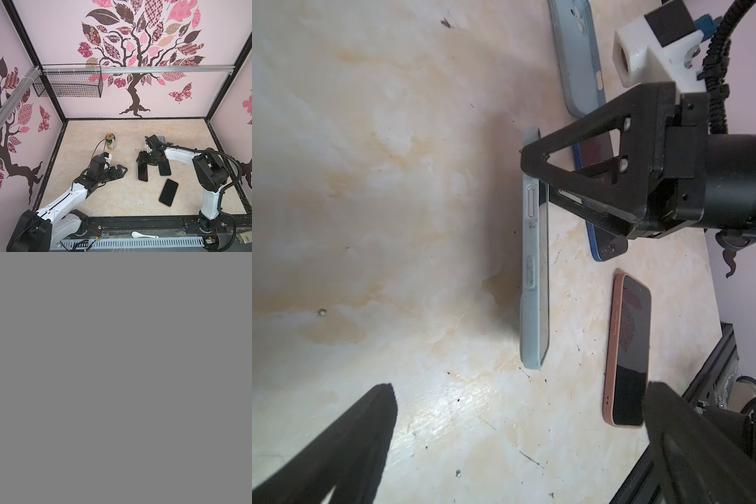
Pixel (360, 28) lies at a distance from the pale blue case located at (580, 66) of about 25.4 cm.
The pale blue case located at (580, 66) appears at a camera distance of 33.0 cm.
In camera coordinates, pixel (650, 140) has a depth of 14.0 cm.
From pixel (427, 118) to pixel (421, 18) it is 7.0 cm.
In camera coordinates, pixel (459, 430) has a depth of 18.8 cm.
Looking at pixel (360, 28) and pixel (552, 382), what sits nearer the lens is pixel (360, 28).
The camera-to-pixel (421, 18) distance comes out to 19.8 cm.
